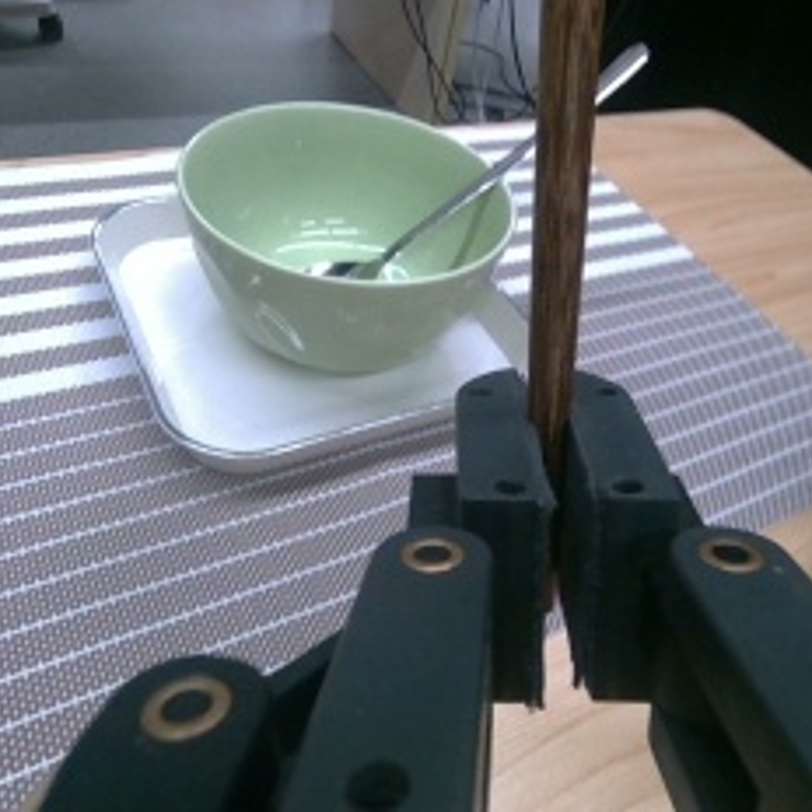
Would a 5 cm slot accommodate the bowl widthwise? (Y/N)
N.

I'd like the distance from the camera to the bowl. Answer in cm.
31.7

